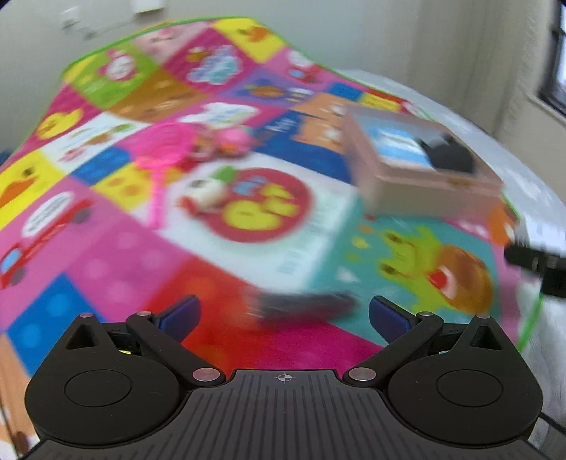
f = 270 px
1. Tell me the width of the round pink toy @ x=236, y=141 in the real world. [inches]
About 2.1 in across.
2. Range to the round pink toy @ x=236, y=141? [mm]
The camera is 336 mm from the round pink toy @ x=236, y=141.
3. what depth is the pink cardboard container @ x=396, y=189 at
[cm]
The camera is 26.0 cm from the pink cardboard container @ x=396, y=189.
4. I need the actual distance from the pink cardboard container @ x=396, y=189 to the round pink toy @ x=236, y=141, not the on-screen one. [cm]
It comes to 21.1 cm.
